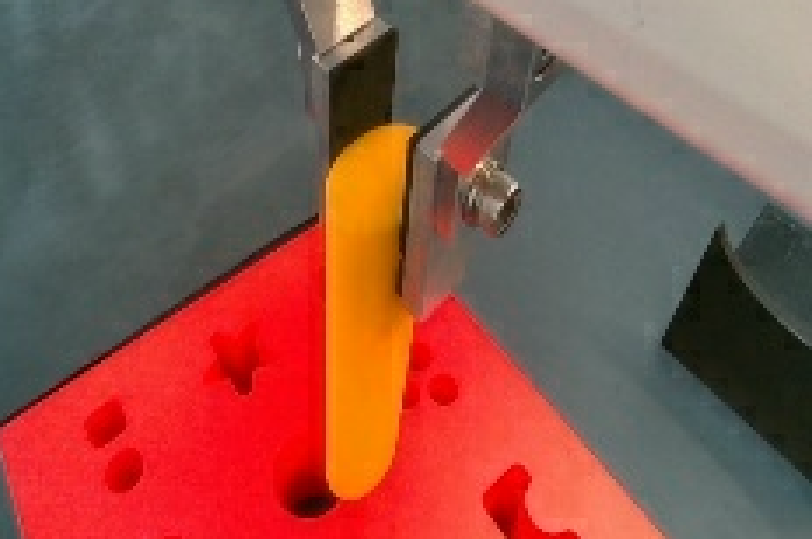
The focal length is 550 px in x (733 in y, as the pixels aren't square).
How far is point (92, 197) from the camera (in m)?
0.34
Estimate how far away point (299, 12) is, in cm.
11.9
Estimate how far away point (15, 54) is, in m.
0.32
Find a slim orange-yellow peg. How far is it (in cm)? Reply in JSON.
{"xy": [358, 260], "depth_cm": 13.2}
